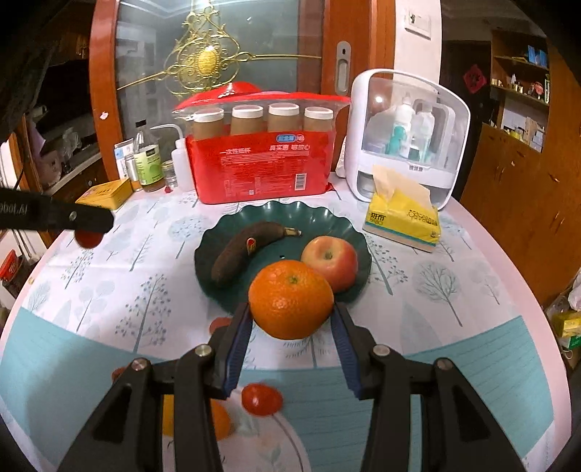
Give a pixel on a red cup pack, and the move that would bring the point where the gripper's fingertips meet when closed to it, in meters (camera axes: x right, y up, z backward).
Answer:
(261,171), offset (-0.057, 0.186, -0.272)

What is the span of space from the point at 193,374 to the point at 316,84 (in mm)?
635

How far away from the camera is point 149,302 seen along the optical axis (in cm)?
25.1

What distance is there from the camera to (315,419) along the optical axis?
6.34 inches

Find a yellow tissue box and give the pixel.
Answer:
(403, 218)

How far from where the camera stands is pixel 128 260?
0.307m

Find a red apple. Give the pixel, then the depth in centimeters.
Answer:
(330,261), 24.0 centimeters

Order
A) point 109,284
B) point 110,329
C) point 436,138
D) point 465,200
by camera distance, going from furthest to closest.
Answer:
point 465,200 → point 436,138 → point 109,284 → point 110,329

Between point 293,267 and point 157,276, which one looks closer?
point 293,267

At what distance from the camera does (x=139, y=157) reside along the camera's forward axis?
17.12 inches

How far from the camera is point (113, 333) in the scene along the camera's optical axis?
205mm

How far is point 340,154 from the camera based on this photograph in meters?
0.570

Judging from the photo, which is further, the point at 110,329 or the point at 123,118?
the point at 123,118

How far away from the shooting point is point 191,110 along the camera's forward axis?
305 millimetres

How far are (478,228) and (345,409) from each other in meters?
0.529

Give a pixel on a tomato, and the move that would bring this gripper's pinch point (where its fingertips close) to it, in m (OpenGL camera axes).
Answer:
[261, 399], offset (-0.026, -0.090, -0.026)

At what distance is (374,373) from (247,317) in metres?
0.064

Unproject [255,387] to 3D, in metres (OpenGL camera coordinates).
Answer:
(-0.031, -0.119, -0.165)

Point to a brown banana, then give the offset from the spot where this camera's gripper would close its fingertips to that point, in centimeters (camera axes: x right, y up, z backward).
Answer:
[247,251], offset (-6.0, 3.5, -16.5)

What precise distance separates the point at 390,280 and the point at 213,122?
379 mm

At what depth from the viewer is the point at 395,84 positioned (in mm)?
353

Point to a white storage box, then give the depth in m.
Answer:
[407, 134], 0.389 m

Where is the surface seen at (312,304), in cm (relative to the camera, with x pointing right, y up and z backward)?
(1.0, -2.6, -10.4)
